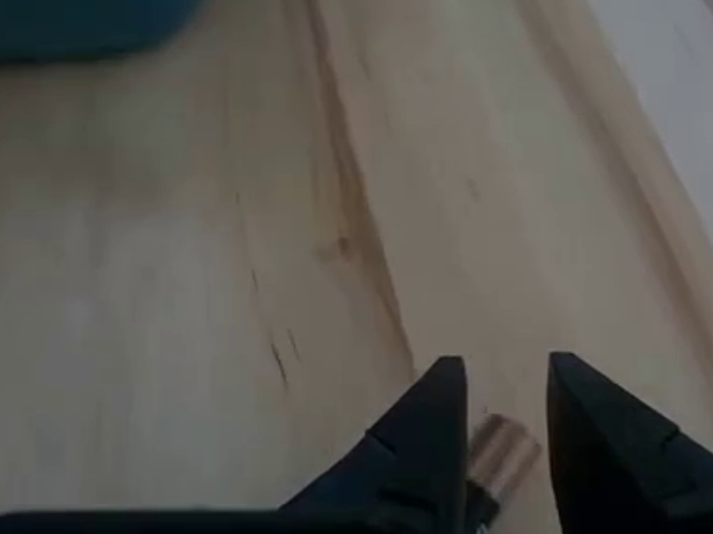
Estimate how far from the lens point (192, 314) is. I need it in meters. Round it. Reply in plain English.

I'd estimate 0.15 m.

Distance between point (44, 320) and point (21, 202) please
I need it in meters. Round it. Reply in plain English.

About 0.03 m.

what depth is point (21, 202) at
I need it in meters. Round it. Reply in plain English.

0.17 m or so.

